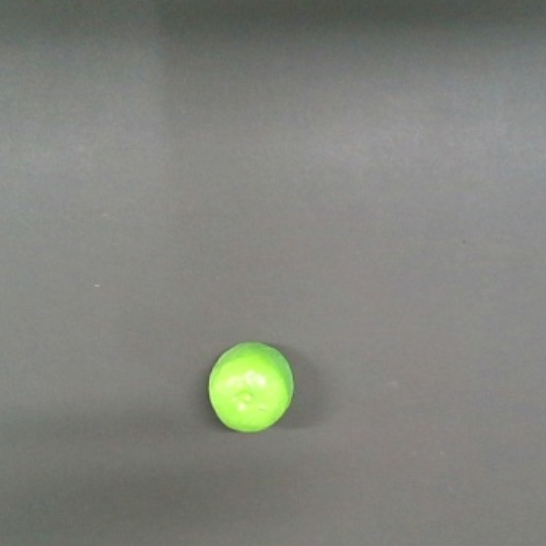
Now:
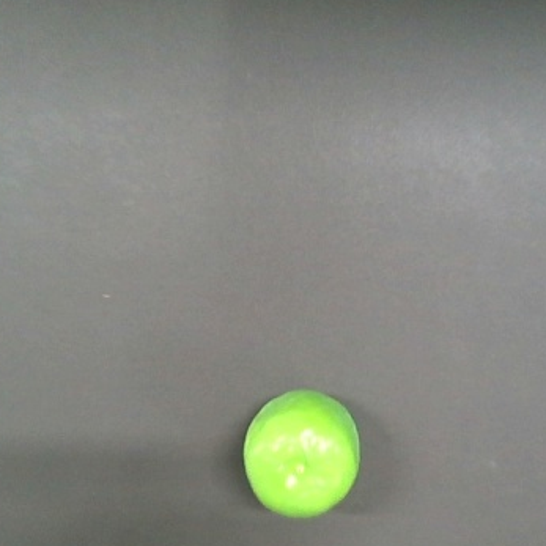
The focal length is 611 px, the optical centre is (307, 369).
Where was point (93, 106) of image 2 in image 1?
[70, 143]
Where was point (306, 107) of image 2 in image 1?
[229, 131]
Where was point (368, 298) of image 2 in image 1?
[290, 270]
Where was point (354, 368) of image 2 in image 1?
[285, 323]
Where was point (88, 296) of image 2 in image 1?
[83, 286]
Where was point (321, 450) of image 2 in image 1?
[261, 384]
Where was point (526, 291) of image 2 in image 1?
[405, 255]
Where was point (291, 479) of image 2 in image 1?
[242, 405]
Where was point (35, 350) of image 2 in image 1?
[48, 329]
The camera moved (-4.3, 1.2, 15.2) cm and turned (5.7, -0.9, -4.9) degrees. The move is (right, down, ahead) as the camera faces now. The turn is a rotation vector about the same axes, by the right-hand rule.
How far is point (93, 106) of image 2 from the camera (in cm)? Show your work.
Match in image 1: (70, 143)
Lens distortion: small
With the camera's turn undone = (70, 143) rotated by (-5.7, 0.9, 4.9) degrees = (105, 193)
Disparity in y = 193 − 106 = 87 px
Pixels from centre = 193 − 369 = -176 px
Depth = (focal length × move down − pixels from centre × move ahead) / disparity = (611 × 1.2 − (-176) × 15.2) / 87 = (733.2 − (-2675.2)) / 87 = 3408.4 / 87 = 39.2 cm
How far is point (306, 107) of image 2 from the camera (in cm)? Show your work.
Match in image 1: (229, 131)
Lens distortion: small
With the camera's turn undone = (229, 131) rotated by (-5.7, 0.9, 4.9) degrees = (258, 194)
Disparity in y = 194 − 107 = 87 px
Pixels from centre = 194 − 369 = -175 px
Depth = (focal length × move down − pixels from centre × move ahead) / disparity = (611 × 1.2 − (-175) × 15.2) / 87 = (733.2 − (-2660)) / 87 = 3393.2 / 87 = 39.0 cm
